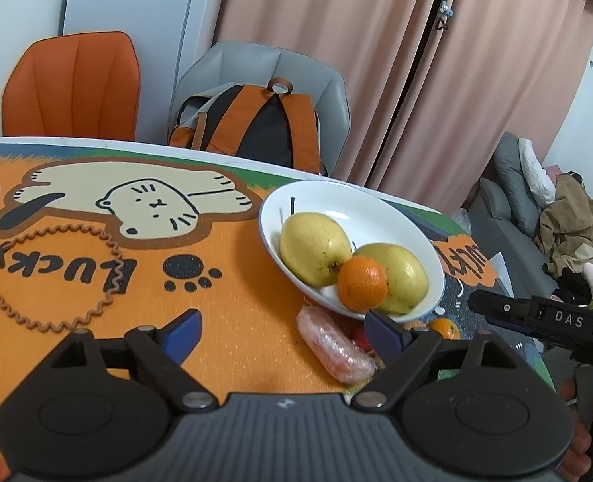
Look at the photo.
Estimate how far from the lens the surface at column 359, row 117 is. 142 cm
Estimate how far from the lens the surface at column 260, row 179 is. 40 cm
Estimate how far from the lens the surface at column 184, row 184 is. 34 cm
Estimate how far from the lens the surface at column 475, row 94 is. 133 cm
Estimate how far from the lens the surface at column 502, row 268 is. 137 cm
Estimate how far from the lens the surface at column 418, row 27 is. 108 cm
